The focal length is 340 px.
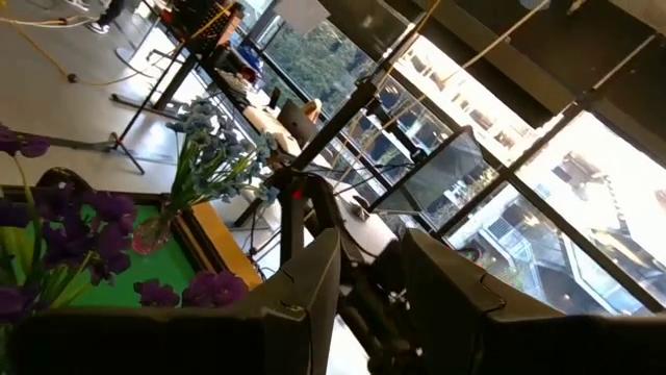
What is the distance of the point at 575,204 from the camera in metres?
2.645

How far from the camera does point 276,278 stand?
74 millimetres

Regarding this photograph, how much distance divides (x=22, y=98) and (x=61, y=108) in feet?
0.638

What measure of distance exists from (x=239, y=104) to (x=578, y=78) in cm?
244.8

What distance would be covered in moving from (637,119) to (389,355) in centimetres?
289.0

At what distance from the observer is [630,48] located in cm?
237.2

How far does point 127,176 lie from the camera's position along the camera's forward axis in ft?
6.934

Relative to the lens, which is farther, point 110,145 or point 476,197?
point 476,197

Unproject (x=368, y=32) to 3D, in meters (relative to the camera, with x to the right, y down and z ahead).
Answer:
(0.313, -1.509, 3.209)

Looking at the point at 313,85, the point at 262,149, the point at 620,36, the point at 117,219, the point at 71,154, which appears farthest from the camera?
the point at 313,85

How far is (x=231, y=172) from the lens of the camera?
0.556 metres

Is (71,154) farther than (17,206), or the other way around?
(71,154)

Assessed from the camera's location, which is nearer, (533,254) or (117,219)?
(117,219)

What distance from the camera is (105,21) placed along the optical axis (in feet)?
10.845

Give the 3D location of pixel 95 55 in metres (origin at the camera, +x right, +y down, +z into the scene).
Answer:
(-2.072, -1.161, 2.865)

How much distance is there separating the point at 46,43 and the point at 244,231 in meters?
2.039

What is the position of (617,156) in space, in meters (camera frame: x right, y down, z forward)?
(2.131, -0.258, 2.523)

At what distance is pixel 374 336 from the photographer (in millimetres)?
499

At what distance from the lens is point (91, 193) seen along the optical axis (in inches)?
9.34

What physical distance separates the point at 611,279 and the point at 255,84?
127.37 inches

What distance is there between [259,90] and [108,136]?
1.148m

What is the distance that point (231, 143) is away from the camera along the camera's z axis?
1.895ft

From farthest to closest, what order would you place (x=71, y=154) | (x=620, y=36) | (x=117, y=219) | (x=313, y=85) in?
(x=313, y=85) > (x=620, y=36) > (x=71, y=154) > (x=117, y=219)
